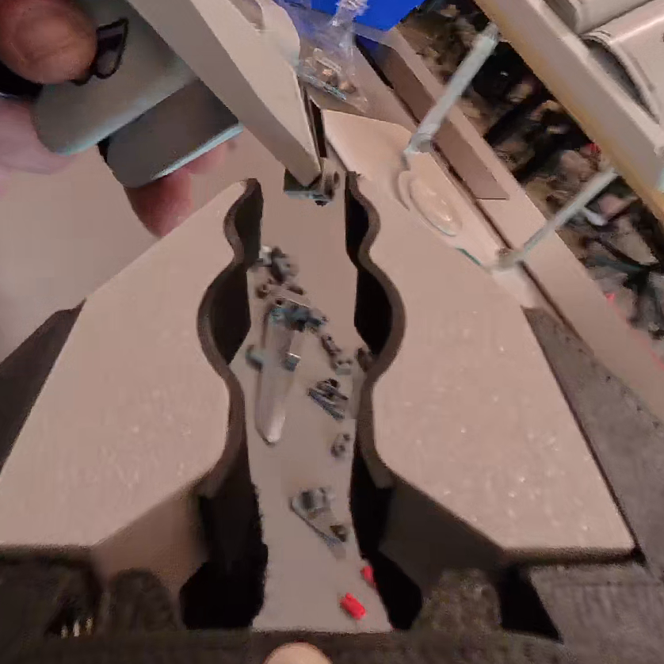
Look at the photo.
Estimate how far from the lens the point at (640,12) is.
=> around 41.4 centimeters
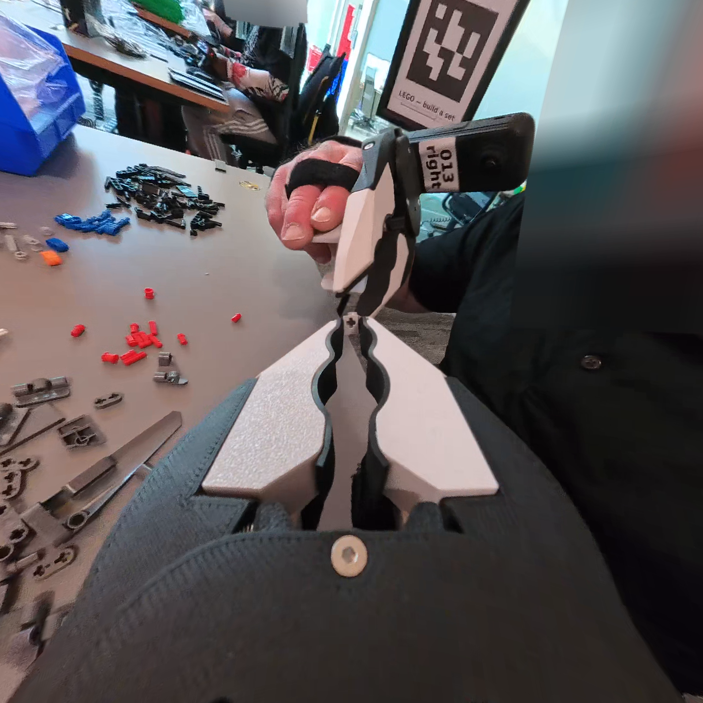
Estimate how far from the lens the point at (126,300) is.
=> around 26.7 centimeters
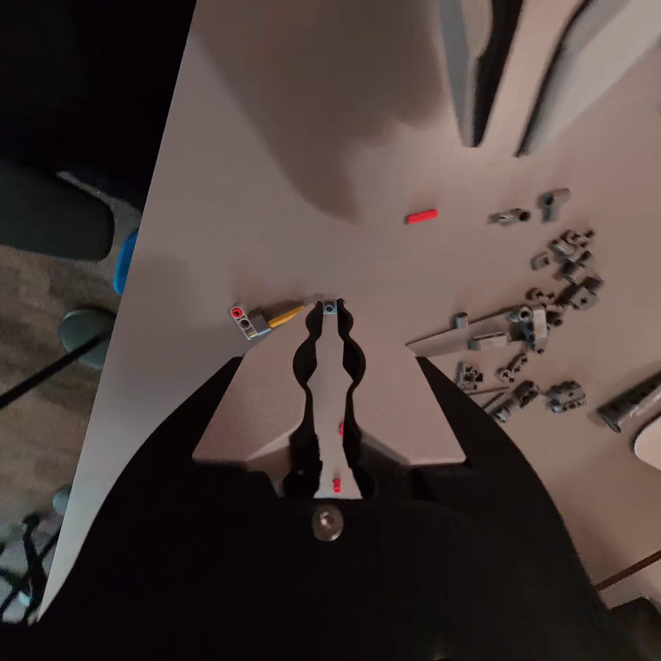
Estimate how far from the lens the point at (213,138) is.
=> around 13.2 centimeters
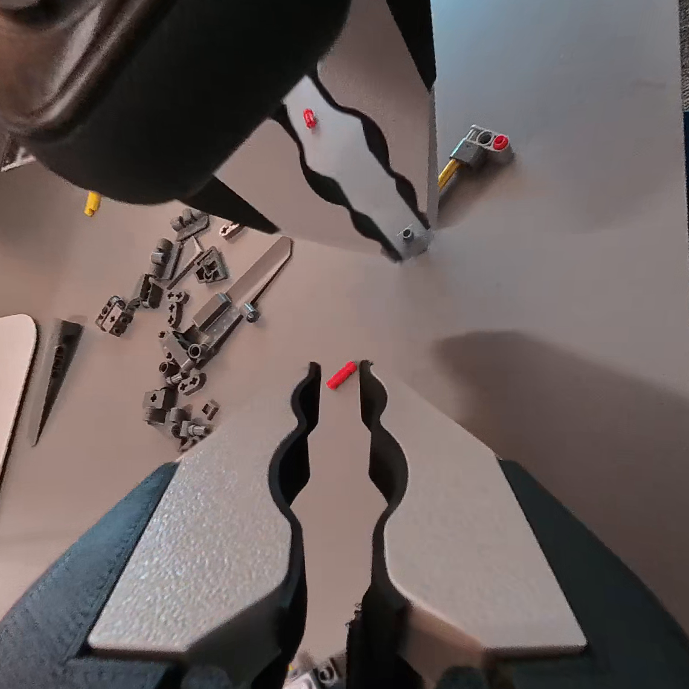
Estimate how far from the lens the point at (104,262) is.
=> around 34.7 centimeters
